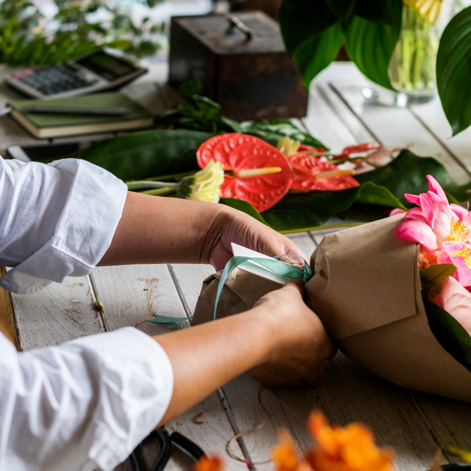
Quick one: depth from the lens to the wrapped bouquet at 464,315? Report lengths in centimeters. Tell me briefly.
About 95.4 centimeters.
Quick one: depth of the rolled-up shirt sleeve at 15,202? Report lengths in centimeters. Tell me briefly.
About 110.4 centimeters.
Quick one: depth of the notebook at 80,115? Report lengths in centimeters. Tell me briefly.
About 154.1 centimeters.
